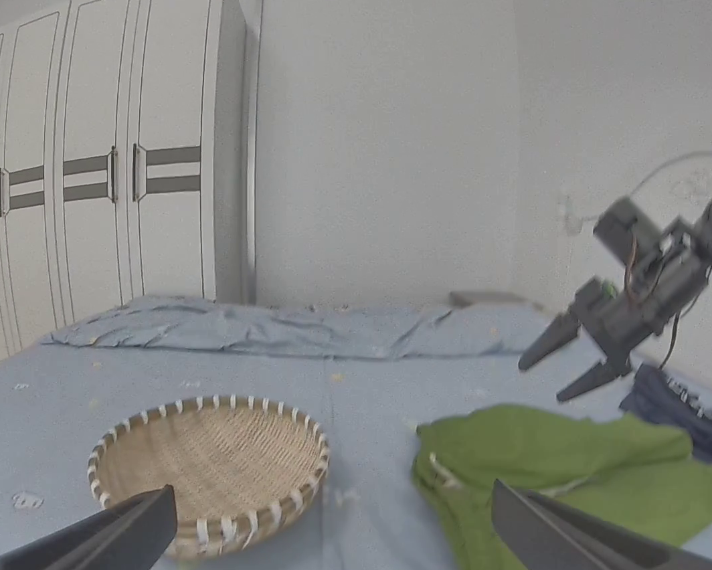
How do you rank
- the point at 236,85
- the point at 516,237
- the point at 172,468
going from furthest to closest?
the point at 516,237
the point at 236,85
the point at 172,468

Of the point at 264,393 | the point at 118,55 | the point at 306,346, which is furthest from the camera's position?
the point at 118,55

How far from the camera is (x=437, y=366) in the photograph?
851 mm

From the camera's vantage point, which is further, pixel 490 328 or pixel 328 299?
pixel 328 299

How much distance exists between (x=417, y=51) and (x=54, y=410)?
2.259m

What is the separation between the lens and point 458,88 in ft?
6.121

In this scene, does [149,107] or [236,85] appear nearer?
[149,107]

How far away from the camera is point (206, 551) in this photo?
0.234 m

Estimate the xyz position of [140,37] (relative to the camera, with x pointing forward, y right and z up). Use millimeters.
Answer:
(1174, -907, 1100)

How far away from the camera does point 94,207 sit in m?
1.264

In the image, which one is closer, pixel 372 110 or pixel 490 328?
pixel 490 328

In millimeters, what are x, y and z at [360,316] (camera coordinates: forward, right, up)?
(1081, 14, -98)

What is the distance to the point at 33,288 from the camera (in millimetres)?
1269

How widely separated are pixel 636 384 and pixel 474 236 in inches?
55.91

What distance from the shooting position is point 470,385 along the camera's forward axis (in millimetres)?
743

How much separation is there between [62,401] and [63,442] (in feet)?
0.555

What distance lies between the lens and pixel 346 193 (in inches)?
74.72

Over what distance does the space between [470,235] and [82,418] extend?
6.503ft

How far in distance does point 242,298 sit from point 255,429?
1477mm

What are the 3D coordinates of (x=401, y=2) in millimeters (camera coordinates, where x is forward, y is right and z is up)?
(1749, 288, 1672)

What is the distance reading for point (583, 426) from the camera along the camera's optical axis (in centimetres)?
43.6

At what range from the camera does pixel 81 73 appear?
45.71 inches

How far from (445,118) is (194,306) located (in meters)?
1.669
